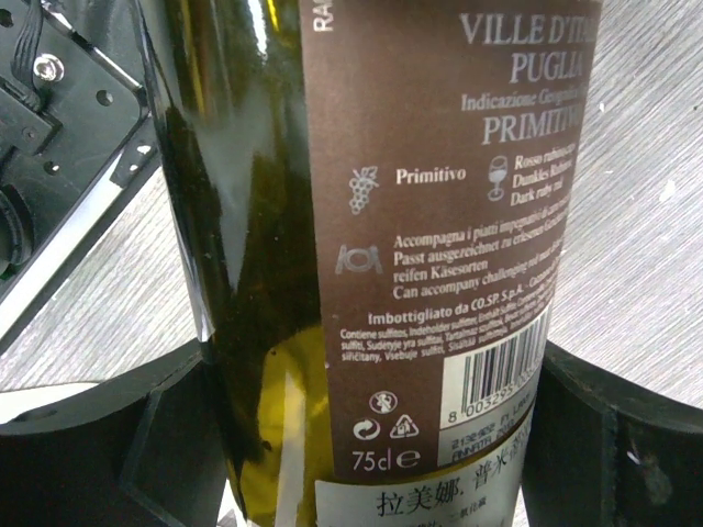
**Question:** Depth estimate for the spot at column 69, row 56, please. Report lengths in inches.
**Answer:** 7.6 inches

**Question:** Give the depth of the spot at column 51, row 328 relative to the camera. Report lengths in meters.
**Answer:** 0.256 meters

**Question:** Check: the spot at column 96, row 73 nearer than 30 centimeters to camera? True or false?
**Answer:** True

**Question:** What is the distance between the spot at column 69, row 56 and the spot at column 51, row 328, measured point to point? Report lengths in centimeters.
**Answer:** 13.9 centimeters

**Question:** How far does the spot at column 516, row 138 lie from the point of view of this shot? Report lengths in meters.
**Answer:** 0.059 meters

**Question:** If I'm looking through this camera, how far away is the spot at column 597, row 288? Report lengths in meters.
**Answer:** 0.263 meters

